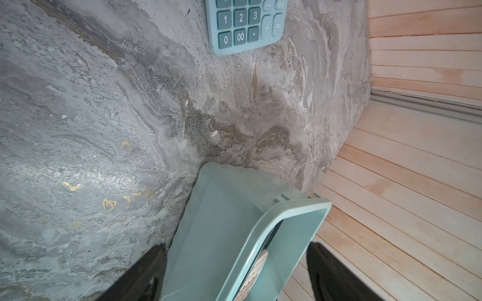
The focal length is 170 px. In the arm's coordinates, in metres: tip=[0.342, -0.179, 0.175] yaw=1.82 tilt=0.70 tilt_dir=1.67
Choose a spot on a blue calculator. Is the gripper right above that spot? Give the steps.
Blue calculator: at (245, 26)
Where the gripper would land: (150, 141)
Offset right in the picture ≈ 0.128 m
Offset up in the picture ≈ 0.107 m
Picture right, in the arm's axes = (cos(yaw), sin(yaw)) = (cos(1.82), sin(1.82)) = (-0.247, 0.969)
Picture up, in the arm's axes = (-sin(yaw), cos(yaw)) = (-0.969, -0.247)
Move = offset right · picture right + offset up · picture up = 0.128 · (-0.247, 0.969) + 0.107 · (-0.969, -0.247) = (-0.135, 0.098) m
Goal = tip + move = (0.342, -0.179) + (-0.135, 0.098) = (0.207, -0.081) m
Length of the move = √((-0.135)² + 0.098²) = 0.167 m
Lined up (within 0.02 m)? 0.167 ≥ 0.02, so no
